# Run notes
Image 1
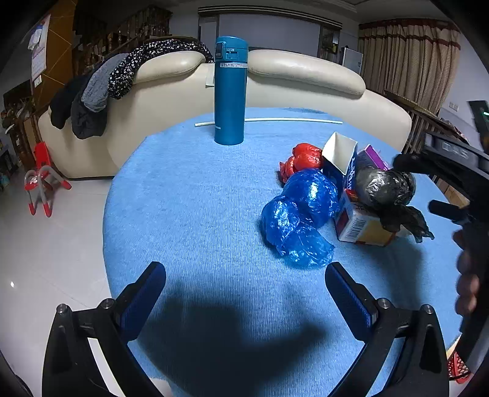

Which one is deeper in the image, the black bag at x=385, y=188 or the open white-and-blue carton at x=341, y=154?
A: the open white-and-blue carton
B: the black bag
A
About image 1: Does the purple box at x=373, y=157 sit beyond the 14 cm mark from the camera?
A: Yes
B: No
A
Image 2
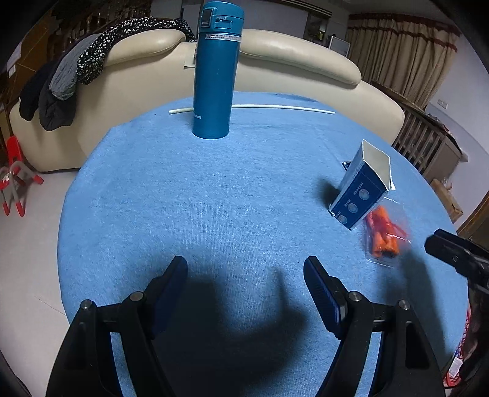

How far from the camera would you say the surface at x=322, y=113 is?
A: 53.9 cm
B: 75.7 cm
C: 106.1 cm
A
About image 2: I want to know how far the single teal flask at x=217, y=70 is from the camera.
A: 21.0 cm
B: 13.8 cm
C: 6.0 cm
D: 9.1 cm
A
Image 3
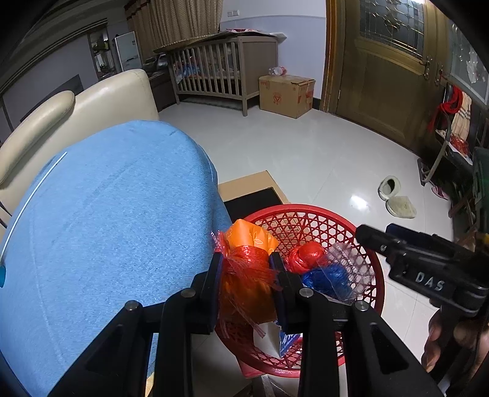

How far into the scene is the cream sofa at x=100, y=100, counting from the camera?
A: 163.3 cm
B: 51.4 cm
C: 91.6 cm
B
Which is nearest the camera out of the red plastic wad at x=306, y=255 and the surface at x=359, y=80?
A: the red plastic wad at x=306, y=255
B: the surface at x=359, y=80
A
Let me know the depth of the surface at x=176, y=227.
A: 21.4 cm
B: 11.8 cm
A
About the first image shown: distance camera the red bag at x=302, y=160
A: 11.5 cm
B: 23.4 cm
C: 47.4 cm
B
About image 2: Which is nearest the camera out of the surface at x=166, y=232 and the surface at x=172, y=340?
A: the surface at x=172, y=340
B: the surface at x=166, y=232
A
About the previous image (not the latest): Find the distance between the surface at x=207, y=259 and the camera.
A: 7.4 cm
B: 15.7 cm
B
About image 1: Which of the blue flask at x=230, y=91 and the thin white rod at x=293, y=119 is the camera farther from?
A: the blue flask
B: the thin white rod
B
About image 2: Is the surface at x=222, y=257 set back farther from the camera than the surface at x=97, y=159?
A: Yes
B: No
B
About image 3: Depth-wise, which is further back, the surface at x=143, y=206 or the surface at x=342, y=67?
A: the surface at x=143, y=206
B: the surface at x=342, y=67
B
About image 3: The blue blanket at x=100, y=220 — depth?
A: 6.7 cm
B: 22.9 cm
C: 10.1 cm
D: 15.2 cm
B
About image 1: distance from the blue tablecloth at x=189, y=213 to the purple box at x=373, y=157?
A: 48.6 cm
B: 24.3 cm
B
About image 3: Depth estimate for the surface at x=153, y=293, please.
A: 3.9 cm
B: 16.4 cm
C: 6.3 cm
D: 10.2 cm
B
